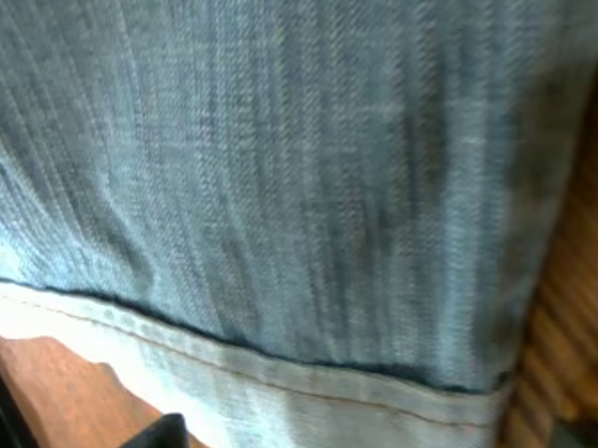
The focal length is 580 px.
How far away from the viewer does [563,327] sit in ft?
0.287

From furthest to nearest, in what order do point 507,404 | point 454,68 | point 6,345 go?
point 6,345, point 507,404, point 454,68

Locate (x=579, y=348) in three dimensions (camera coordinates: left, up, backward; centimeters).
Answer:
(-4.4, -2.0, -8.6)

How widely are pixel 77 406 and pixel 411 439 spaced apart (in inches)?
6.07

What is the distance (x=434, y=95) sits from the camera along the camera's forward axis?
0.072m

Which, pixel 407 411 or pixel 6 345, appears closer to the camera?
pixel 407 411

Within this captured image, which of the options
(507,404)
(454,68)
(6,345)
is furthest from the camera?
(6,345)

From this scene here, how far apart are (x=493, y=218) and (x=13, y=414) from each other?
0.242 metres

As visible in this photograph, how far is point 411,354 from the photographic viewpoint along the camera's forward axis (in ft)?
0.317

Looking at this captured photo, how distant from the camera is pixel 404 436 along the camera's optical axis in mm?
103

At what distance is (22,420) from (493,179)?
0.803 feet

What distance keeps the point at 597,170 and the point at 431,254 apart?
1.07 inches

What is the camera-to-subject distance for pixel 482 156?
7.3 cm

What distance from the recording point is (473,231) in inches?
3.12

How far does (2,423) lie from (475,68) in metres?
0.253

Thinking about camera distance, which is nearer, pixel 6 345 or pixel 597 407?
pixel 597 407

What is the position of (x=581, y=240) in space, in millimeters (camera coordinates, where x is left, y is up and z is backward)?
(-43, -2, -83)

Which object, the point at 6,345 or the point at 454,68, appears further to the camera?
the point at 6,345

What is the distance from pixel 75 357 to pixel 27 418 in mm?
67

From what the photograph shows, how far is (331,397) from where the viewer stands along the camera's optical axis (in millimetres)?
110

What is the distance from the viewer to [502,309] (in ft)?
0.277

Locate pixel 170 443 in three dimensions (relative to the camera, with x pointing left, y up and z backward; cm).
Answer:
(1.8, -3.2, -8.8)

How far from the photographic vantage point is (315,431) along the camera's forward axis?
0.380 ft
